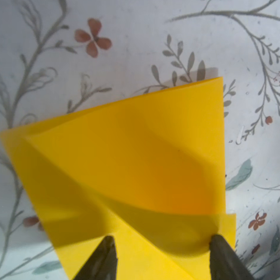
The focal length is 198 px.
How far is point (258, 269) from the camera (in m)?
0.18
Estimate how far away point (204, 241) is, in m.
0.12
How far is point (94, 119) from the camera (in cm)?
8.3
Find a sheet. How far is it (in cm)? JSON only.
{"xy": [131, 157], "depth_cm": 9.2}
